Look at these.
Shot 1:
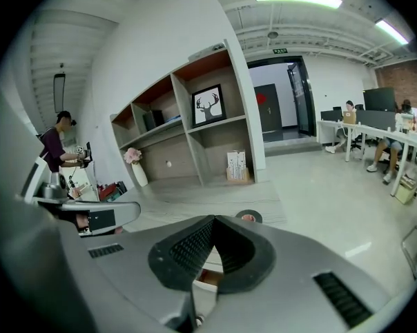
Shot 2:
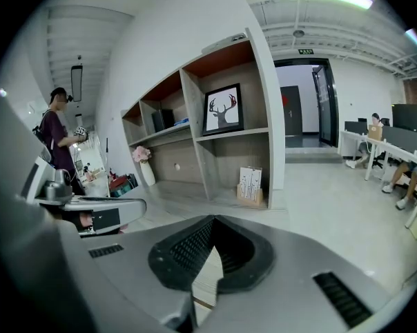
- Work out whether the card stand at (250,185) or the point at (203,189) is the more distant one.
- the point at (203,189)
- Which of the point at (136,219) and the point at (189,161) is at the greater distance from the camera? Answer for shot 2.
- the point at (189,161)
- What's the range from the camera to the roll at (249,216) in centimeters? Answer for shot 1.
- 25.1 cm
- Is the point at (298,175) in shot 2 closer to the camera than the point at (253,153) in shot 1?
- nope
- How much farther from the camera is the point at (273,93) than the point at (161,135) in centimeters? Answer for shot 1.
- 199.3 cm
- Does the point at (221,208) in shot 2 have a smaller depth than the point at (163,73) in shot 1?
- yep
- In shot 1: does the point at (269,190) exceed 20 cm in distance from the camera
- yep
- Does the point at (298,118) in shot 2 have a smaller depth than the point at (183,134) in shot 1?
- nope
